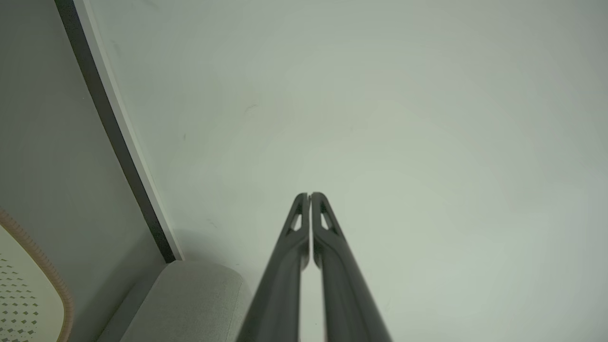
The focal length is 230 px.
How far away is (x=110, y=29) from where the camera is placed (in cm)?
45.9

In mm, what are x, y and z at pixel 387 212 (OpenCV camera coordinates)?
(254, 94, 697)

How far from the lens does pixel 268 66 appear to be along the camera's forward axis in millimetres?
496

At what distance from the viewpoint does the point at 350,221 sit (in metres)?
0.720

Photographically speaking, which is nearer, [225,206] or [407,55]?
[407,55]

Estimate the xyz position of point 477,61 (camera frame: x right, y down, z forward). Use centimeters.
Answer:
(37.3, -25.5, 48.2)

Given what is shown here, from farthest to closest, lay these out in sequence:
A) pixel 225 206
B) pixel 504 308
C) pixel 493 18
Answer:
1. pixel 504 308
2. pixel 225 206
3. pixel 493 18

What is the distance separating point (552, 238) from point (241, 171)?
1.017m

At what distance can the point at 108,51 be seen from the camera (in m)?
0.481

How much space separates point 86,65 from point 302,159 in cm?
52.8

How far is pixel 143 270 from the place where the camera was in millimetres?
707

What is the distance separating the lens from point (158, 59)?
49.0cm

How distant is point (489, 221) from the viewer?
70.3cm

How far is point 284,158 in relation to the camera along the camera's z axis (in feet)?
2.000

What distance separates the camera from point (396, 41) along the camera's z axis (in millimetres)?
468

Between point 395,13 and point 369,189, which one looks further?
point 369,189

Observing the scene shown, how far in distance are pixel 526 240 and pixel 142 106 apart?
119.6 cm

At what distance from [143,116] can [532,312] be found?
161.4cm

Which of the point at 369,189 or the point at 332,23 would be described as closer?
the point at 332,23

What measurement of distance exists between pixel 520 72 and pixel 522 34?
0.078 m

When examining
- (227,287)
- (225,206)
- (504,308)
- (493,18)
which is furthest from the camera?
(504,308)

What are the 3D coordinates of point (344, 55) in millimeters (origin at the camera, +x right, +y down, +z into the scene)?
(85, -263, 484)

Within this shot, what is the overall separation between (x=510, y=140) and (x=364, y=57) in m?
0.436
